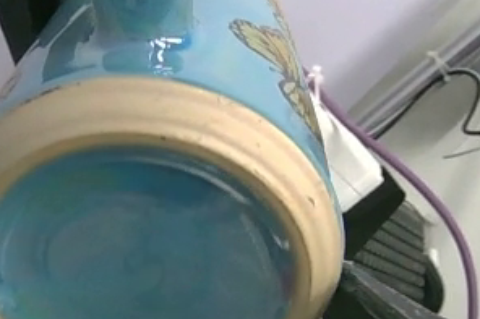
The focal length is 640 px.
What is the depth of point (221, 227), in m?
0.124
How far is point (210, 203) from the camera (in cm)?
12.1
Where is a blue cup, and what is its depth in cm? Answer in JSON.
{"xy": [141, 216], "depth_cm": 12.6}
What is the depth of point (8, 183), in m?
0.117
